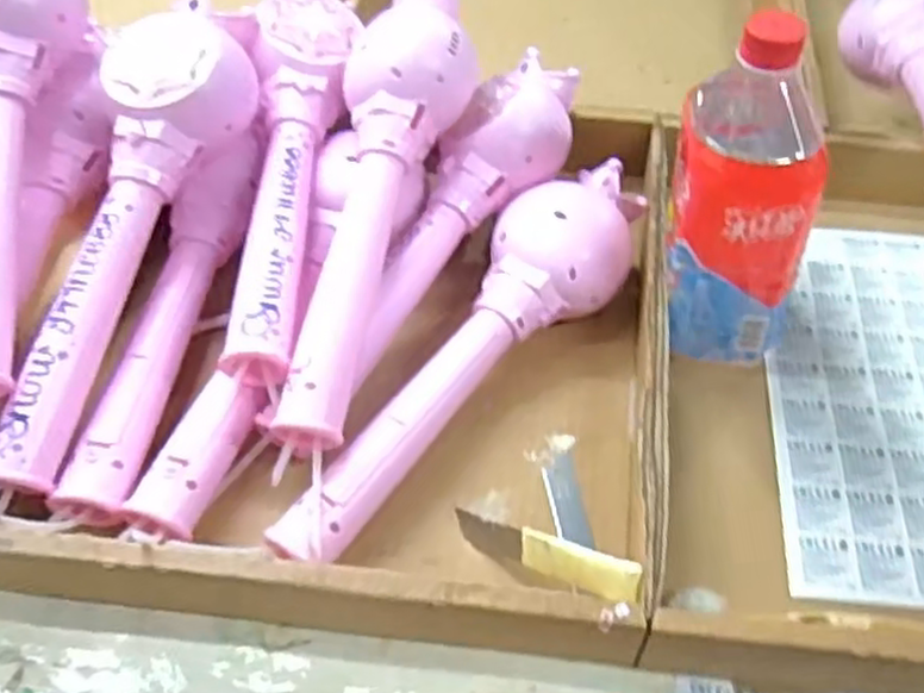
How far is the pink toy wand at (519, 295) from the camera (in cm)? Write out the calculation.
Endpoints: (266, 541), (634, 193)
Physical size ≈ 30.2 cm
Size in the image = sqrt((634 - 266)^2 + (541 - 193)^2) = 506 px
Focal length ≈ 870 px
Depth = focal length * physical size / size in the image = 870 * 30.2 / 506 = 51.9 cm
